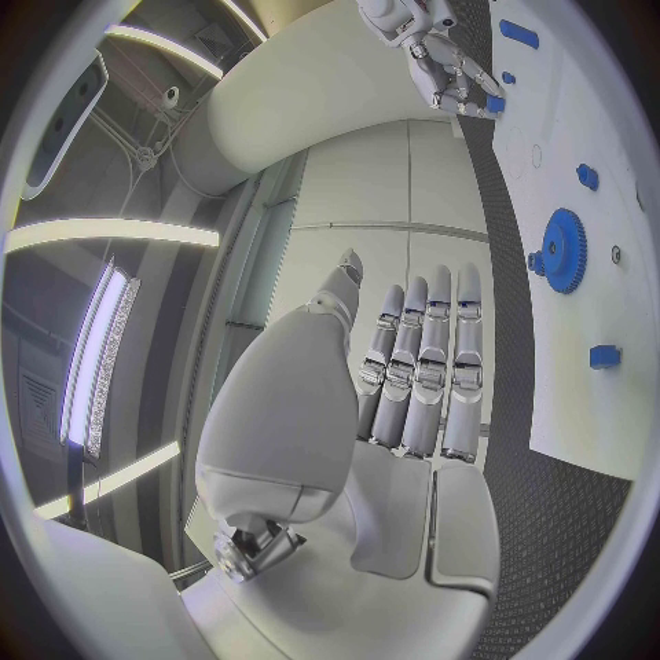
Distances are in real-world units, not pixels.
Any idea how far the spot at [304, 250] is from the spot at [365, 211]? 0.49 m
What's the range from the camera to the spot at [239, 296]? 1.85 m
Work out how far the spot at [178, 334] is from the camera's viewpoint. 1.45 m
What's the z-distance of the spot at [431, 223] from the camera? 0.99 m
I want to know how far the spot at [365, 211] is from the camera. 1.17 m
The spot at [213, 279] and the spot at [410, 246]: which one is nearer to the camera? the spot at [410, 246]
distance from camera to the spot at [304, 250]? 1.29 m
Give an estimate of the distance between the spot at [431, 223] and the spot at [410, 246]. 0.20 m
